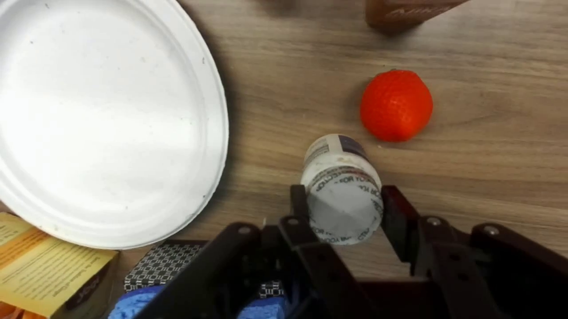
Scanning the photo from top to bottom, do you reach the white bottle located at (341, 174) after the strawberry located at (396, 106)?

yes

Were the photo printed and hung upside down on a wall, which of the strawberry located at (396, 106) or the white bottle located at (341, 174) would be seen nearer the ceiling?

the white bottle

Which half, top or bottom, does the strawberry located at (396, 106) occupy after the frame is given a three-quarter turn clockwise?

top

